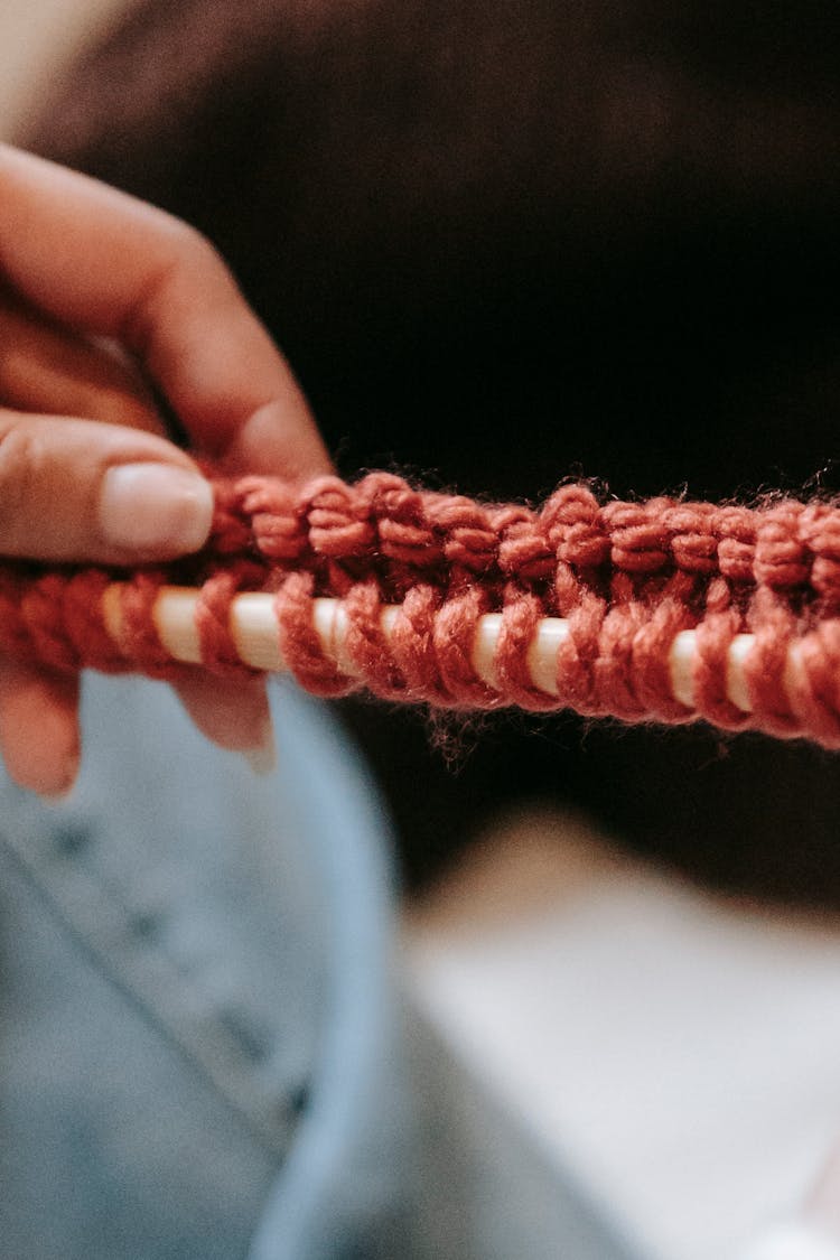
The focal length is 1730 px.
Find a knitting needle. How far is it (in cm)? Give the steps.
Pixel: (335, 637)
Endpoints: (103, 613), (793, 673)
Apparent size = sqrt((793 - 103)^2 + (673 - 613)^2) = 693 px
Actual size: about 8.5 cm
Distance = focal length * actual size / apparent size = 1730 * 8.5 / 693 = 21.2 cm
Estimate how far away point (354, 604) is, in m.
0.209
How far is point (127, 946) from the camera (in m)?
0.277
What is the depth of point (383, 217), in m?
0.296
